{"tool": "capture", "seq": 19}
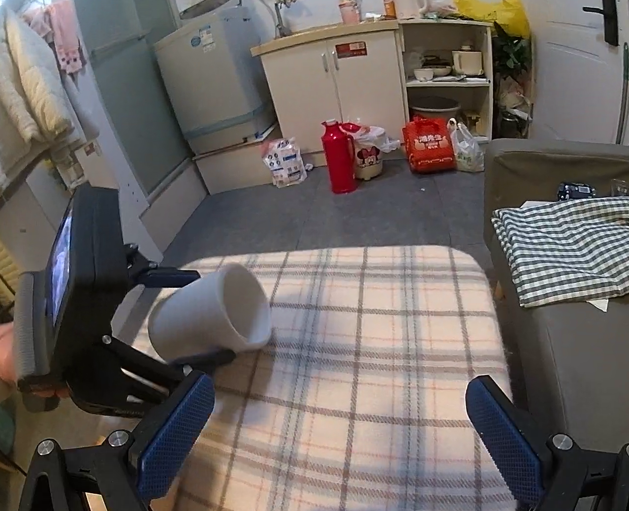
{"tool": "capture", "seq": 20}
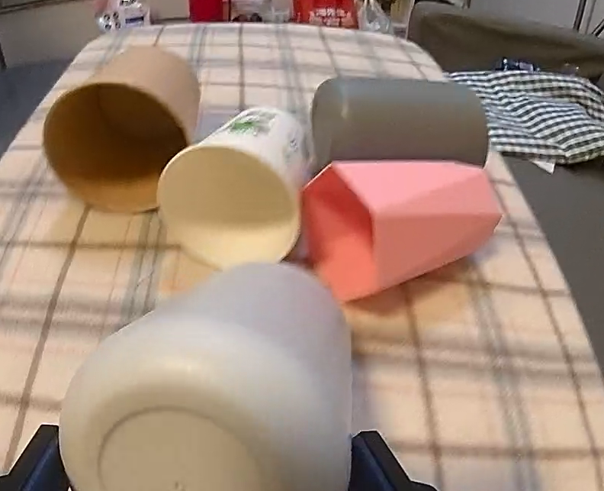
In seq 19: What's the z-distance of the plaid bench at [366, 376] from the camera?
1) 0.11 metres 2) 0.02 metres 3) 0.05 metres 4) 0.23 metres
4
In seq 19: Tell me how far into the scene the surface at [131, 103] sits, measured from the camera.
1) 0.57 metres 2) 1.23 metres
2
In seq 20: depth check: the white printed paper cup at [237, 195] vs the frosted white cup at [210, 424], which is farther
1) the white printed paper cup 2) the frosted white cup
1
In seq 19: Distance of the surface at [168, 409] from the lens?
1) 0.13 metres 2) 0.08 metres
2
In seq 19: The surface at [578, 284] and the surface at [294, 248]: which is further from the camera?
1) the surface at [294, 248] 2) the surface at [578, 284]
1
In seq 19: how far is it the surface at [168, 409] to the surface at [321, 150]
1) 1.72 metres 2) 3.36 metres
1
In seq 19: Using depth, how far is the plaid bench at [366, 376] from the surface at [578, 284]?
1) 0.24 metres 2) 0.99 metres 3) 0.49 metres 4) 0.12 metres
3
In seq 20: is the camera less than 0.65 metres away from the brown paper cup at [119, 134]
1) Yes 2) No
1
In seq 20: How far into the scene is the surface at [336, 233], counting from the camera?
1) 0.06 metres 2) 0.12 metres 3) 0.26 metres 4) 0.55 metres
3
